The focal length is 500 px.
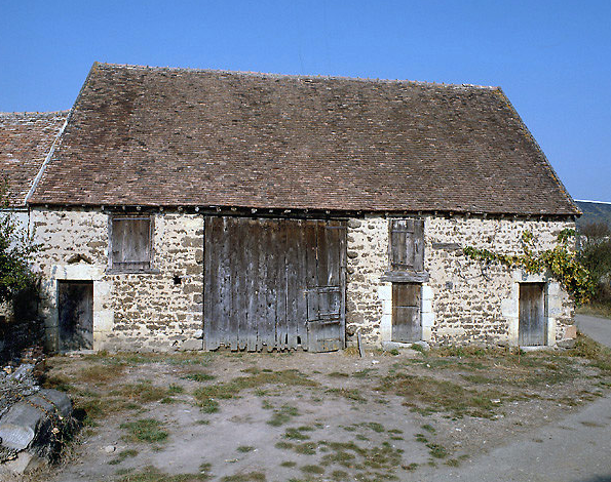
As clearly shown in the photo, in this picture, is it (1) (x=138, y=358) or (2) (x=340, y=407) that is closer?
(2) (x=340, y=407)

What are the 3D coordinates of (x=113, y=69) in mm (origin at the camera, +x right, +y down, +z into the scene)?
(-5846, -5237, 15347)

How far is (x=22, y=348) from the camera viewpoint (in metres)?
9.95

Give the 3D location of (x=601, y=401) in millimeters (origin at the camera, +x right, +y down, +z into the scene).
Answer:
(5399, 2934, 9246)

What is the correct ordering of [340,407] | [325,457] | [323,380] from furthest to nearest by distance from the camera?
[323,380], [340,407], [325,457]

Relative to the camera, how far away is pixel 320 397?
354 inches

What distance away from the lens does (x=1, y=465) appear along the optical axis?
5.51 metres

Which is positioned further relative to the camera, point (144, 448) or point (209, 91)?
point (209, 91)

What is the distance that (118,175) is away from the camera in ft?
40.1

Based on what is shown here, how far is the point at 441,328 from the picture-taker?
42.1 feet

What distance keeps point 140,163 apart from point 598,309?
20266mm

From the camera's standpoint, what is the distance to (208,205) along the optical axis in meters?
11.8

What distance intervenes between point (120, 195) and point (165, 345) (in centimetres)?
368

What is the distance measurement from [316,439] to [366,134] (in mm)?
9677

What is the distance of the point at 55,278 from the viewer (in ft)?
38.4

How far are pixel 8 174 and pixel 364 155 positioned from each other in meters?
9.26

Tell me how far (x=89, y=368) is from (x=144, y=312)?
6.26 ft

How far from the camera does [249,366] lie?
435 inches

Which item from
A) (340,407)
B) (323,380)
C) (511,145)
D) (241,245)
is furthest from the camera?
(511,145)

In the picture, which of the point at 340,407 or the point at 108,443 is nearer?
the point at 108,443

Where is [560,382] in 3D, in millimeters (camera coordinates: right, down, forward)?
(5268, 2921, 10472)

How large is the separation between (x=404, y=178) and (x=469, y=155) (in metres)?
2.44

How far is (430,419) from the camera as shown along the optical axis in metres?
8.00
